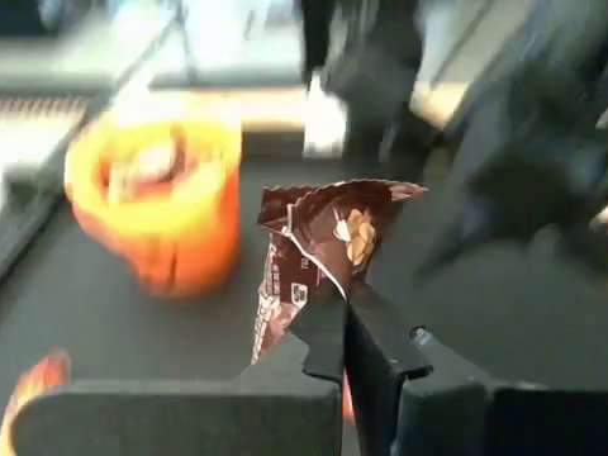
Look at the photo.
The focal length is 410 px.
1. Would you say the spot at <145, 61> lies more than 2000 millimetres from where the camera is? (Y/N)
Y.
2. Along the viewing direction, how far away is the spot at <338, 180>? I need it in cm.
47.9 centimetres.
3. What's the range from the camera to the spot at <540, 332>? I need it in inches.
12.8 inches.
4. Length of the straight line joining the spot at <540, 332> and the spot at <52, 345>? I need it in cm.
40.1 centimetres.
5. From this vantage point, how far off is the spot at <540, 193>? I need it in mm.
202 millimetres.
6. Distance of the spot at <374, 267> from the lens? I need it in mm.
383 millimetres.
